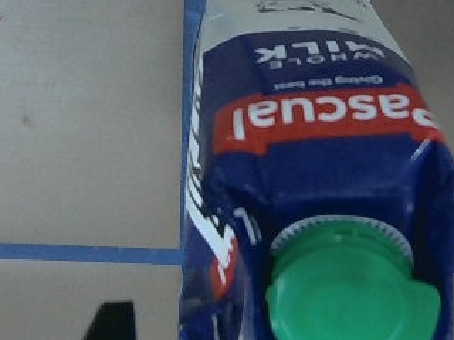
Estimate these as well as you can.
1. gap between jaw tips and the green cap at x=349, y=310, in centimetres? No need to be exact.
Estimated at 3 cm.
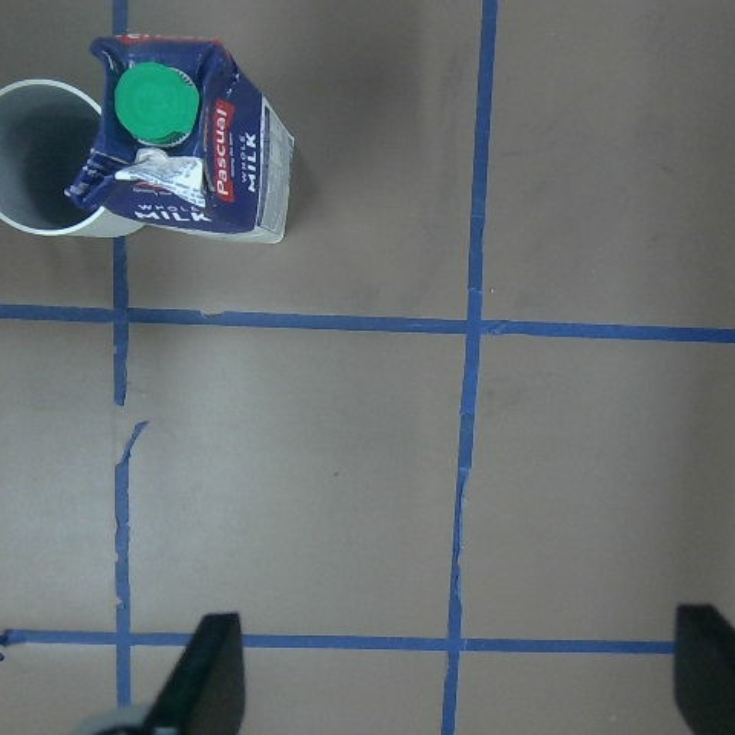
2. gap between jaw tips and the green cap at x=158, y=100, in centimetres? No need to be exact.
Estimated at 24 cm.
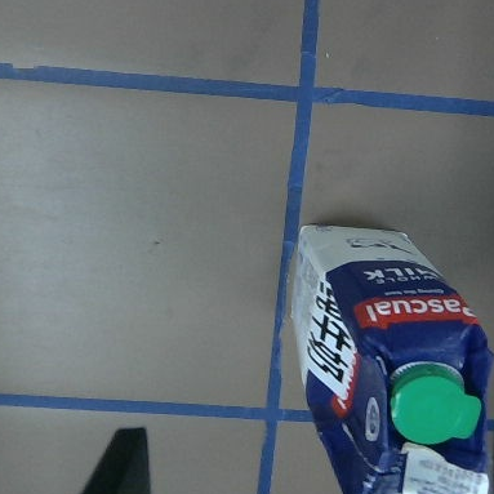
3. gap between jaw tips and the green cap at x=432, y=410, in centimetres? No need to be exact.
Estimated at 10 cm.
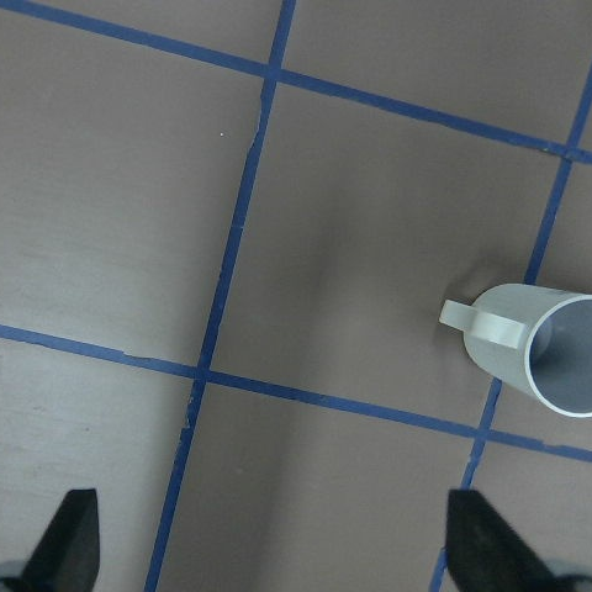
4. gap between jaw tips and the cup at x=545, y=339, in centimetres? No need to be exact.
Estimated at 39 cm.
